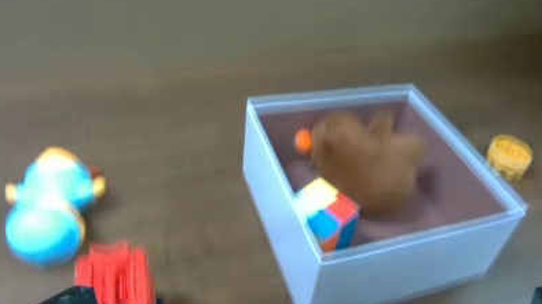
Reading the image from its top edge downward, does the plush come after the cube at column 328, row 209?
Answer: no
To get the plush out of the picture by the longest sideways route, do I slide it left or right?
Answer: left
